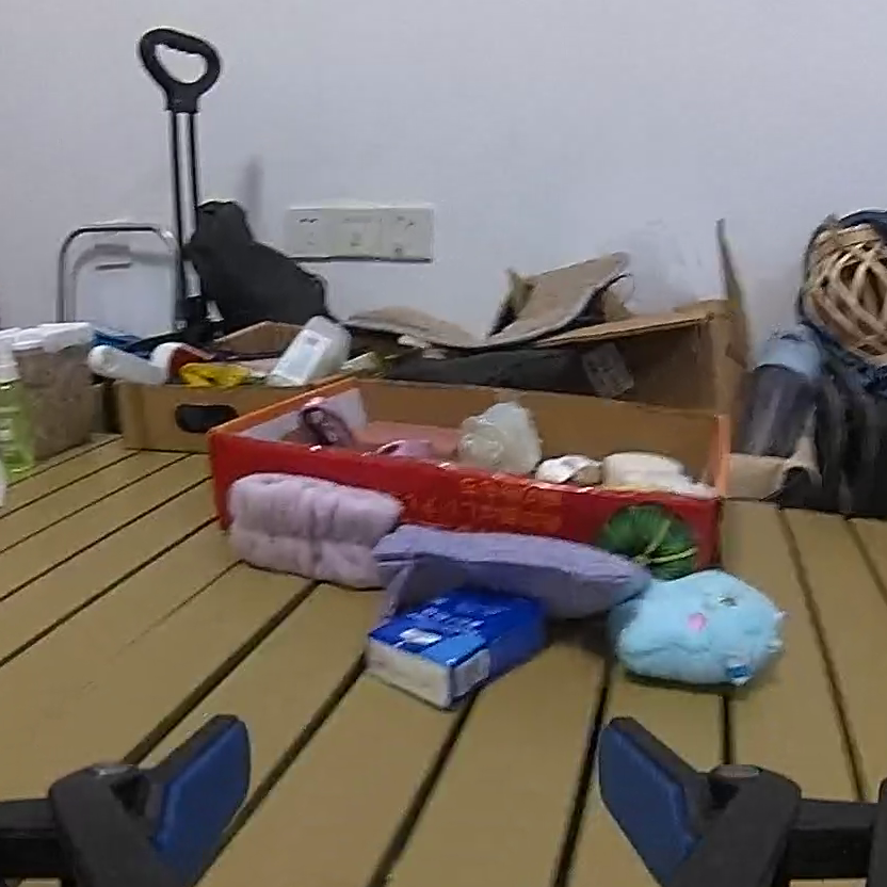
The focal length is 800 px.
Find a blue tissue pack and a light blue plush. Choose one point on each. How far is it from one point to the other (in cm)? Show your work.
Blue tissue pack: pixel (463, 639), depth ≈ 36.0 cm
Light blue plush: pixel (699, 629), depth ≈ 35.0 cm
Offset across the image ≈ 10.9 cm
Depth offset = 36.0 − 35.0 = 1.0 cm
Straight-line distance = √(offset across the image² + depth offset²) = √(10.9² + 1.0²) = 10.9 cm
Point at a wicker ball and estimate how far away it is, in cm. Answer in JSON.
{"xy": [865, 296], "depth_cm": 87.1}
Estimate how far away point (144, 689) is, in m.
0.35
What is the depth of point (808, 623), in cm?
42.2
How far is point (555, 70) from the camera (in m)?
1.02
